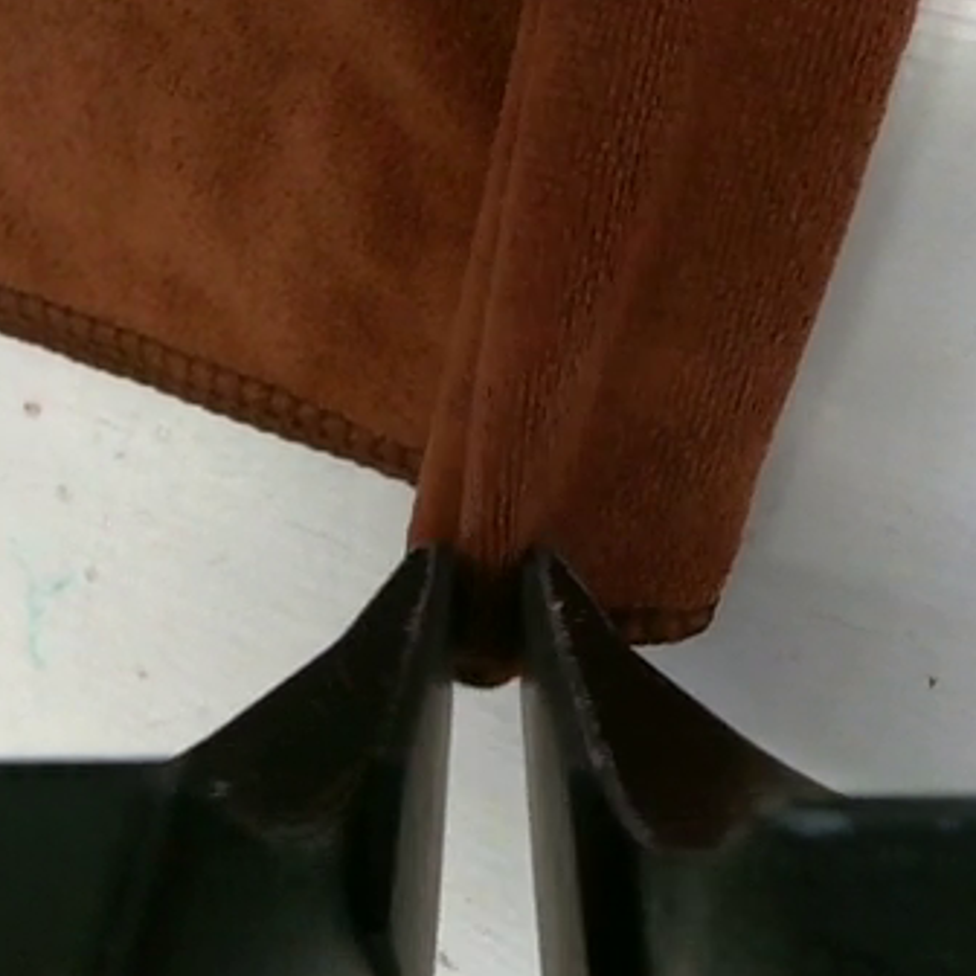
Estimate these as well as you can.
tool tip to the brown towel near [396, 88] along axis = 2.1 inches
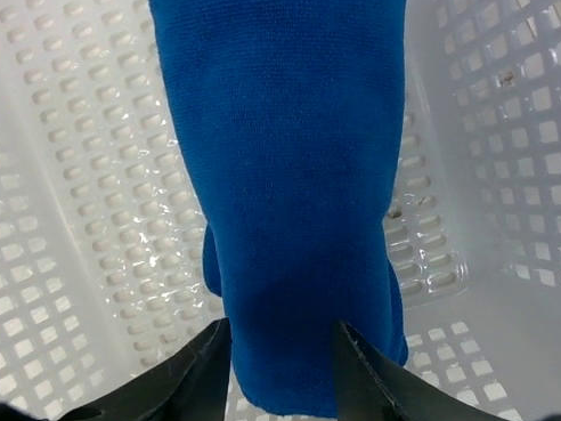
tool tip to the white perforated basket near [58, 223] along axis = 3.2 inches
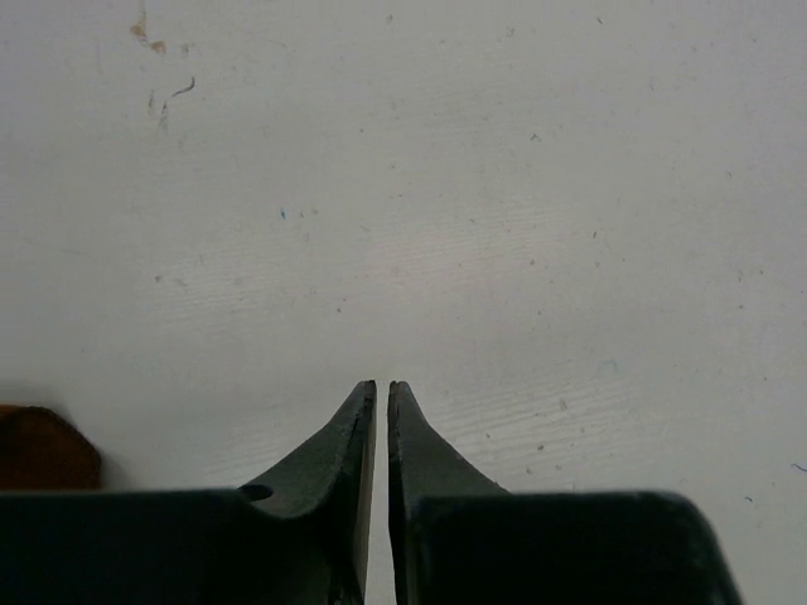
tool tip to the brown towel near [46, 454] along axis = 1.2 inches
